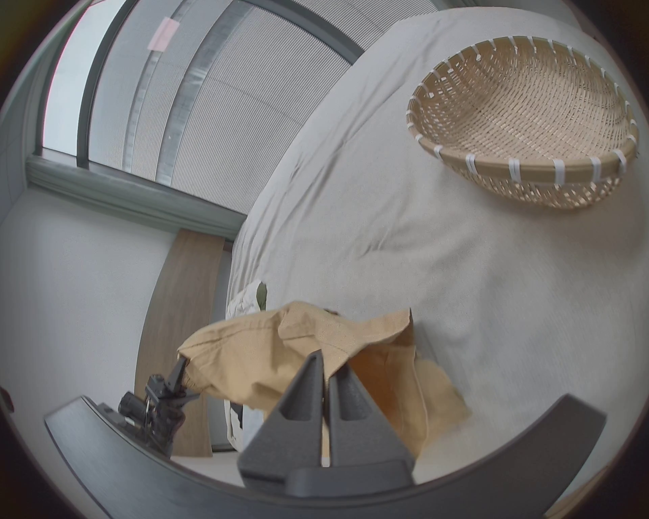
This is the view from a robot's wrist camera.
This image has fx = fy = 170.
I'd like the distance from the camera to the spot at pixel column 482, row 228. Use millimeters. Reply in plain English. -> 138 mm from the camera.
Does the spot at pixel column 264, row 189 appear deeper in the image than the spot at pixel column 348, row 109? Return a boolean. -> true
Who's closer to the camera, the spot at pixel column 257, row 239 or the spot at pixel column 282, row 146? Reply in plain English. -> The spot at pixel column 257, row 239 is closer to the camera.
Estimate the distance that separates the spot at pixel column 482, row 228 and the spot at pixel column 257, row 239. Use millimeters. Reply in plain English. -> Estimated: 800 mm.
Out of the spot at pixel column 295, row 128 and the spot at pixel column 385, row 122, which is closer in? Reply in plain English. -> The nearer one is the spot at pixel column 385, row 122.
